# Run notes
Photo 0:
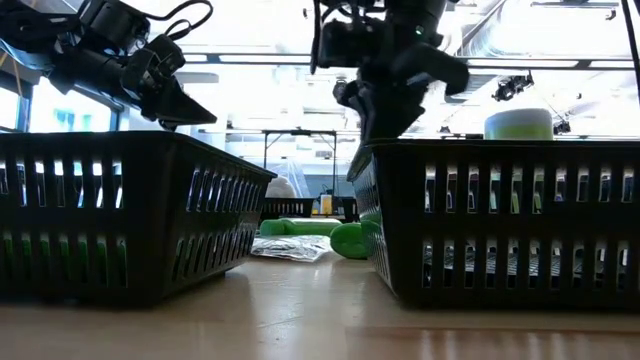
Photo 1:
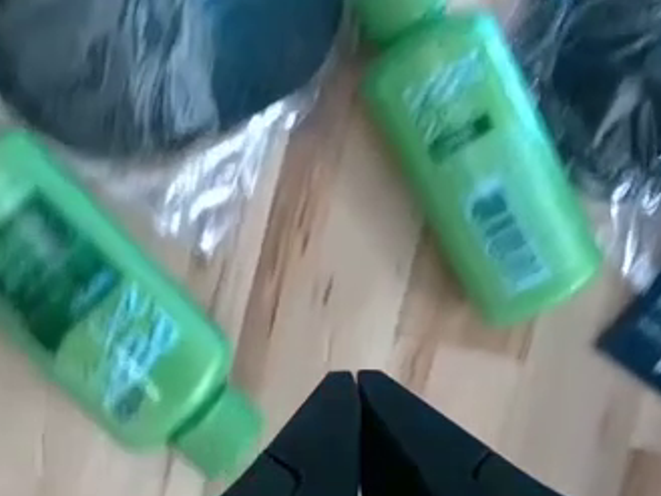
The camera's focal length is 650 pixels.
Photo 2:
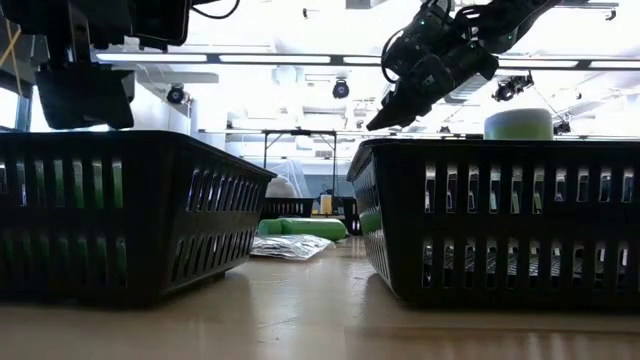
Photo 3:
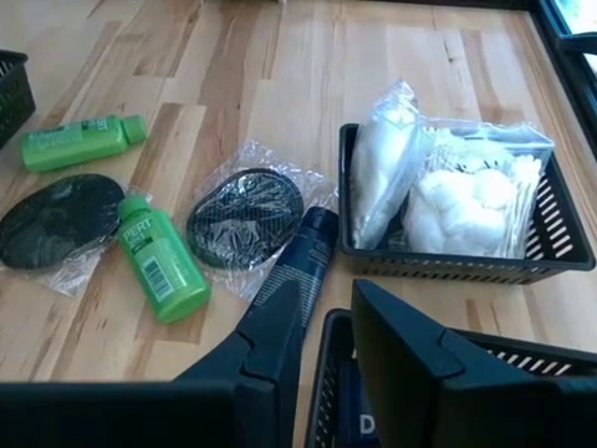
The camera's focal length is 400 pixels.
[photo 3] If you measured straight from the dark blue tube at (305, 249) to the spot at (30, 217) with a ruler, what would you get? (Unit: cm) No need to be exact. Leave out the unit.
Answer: 21
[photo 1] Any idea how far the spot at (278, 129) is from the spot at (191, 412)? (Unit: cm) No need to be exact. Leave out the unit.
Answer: 8
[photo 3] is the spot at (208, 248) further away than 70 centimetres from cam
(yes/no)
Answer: no
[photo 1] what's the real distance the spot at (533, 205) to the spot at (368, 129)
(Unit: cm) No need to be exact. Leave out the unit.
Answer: 5
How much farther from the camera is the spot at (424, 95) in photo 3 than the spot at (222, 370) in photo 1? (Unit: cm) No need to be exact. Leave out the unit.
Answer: 25
